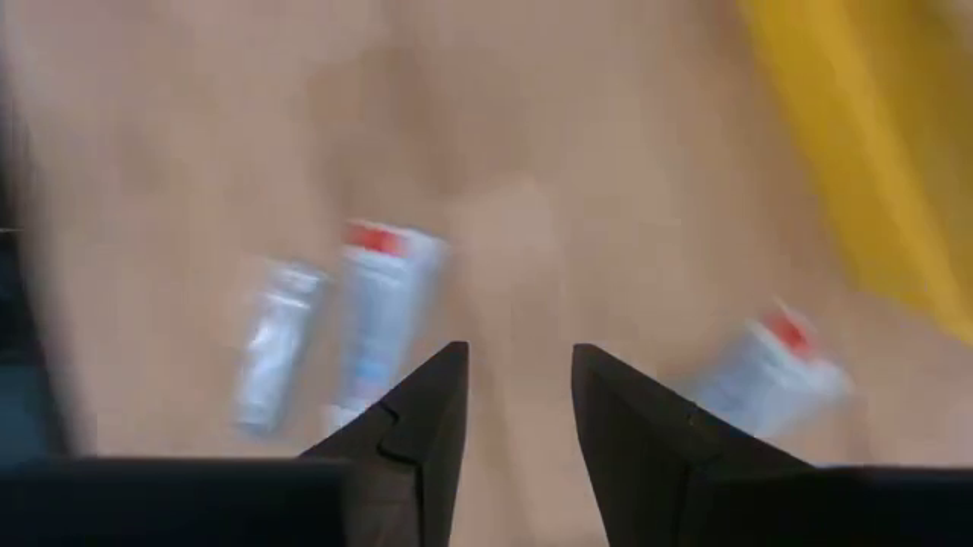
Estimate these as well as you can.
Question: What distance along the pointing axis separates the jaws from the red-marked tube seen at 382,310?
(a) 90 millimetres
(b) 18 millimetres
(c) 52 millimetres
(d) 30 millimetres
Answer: (a) 90 millimetres

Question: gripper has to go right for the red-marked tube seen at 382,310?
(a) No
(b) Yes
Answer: (a) No

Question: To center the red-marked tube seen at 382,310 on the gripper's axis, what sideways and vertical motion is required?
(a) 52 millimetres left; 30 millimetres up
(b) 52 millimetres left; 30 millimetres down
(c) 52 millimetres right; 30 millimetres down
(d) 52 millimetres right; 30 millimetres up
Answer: (b) 52 millimetres left; 30 millimetres down

